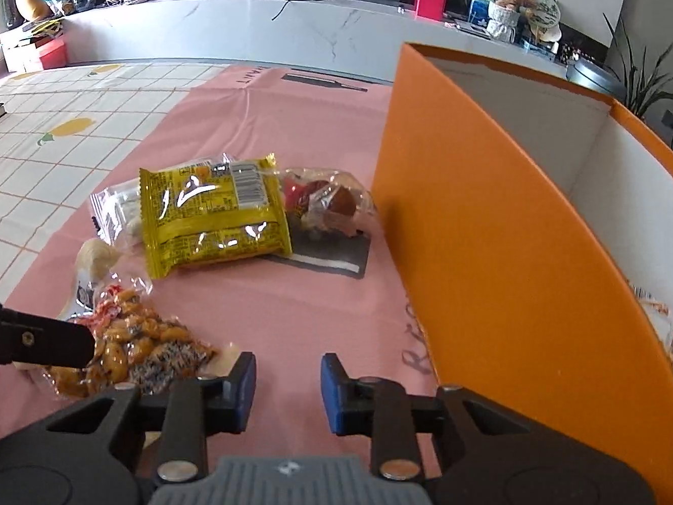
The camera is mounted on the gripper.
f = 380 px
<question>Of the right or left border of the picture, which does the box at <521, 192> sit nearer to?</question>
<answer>Right.</answer>
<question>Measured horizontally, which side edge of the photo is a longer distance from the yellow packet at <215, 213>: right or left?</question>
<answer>Right.</answer>
